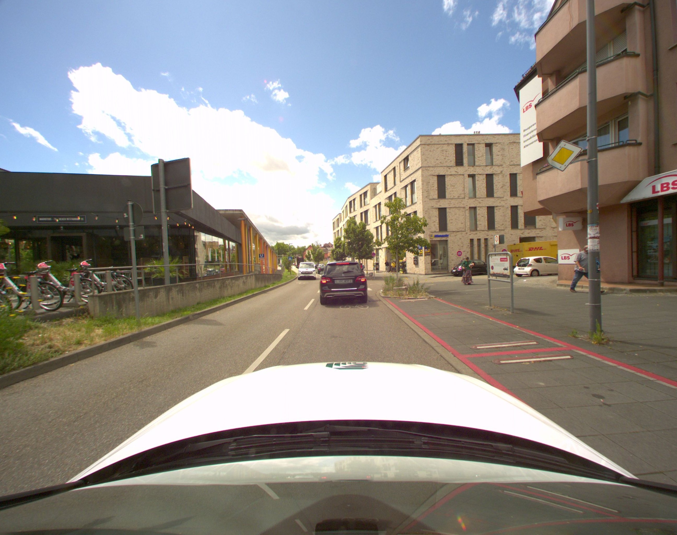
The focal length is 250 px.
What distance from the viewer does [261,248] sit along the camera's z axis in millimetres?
41403

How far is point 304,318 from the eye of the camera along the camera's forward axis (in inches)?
289

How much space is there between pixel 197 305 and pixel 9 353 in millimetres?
6015

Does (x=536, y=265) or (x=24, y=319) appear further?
(x=536, y=265)

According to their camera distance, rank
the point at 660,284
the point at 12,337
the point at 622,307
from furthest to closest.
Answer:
the point at 660,284
the point at 622,307
the point at 12,337

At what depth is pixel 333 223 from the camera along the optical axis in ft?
256

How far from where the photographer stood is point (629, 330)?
462 cm

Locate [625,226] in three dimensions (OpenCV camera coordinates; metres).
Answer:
(9.97, -1.37, 8.96)

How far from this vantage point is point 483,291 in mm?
10774

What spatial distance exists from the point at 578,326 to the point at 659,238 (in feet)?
20.5

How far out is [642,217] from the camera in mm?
8912

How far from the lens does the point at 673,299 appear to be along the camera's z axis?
6677mm

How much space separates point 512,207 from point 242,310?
2915 cm

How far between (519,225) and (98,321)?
32809 millimetres

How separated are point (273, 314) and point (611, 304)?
9.51 m

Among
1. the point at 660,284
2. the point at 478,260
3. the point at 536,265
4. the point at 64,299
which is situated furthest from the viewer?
the point at 478,260

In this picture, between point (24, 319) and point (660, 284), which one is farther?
point (660, 284)

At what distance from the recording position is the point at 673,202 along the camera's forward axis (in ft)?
25.8

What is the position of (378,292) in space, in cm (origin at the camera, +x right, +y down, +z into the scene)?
(181, 136, 1306)

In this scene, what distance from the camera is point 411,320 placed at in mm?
6787

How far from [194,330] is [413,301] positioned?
733 centimetres

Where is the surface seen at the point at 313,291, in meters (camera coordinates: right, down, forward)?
(-1.81, 1.53, 15.19)

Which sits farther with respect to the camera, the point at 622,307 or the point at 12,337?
the point at 622,307
